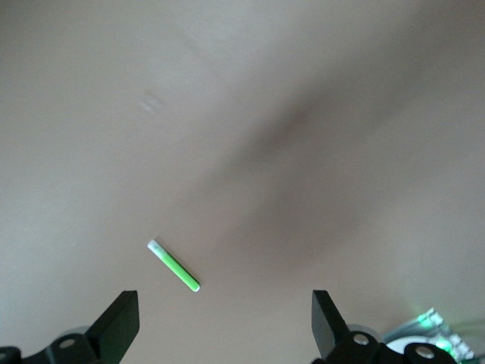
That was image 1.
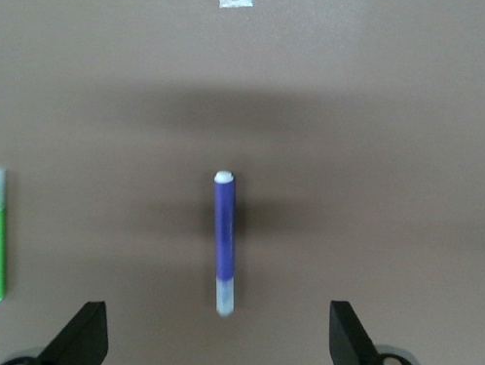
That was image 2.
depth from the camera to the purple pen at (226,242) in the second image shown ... 31.8 centimeters.
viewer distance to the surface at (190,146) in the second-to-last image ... 44.8 centimeters.
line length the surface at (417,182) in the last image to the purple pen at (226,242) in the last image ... 16.3 centimeters.
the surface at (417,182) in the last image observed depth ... 30.4 centimeters.
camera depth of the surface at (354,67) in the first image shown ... 39.7 centimeters.
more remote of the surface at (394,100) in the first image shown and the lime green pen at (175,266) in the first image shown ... The lime green pen at (175,266) in the first image shown.
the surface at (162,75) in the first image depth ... 40.6 centimeters.
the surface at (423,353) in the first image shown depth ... 9.3 centimeters.
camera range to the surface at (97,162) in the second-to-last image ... 46.2 centimeters.
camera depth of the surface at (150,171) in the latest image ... 30.8 centimeters.
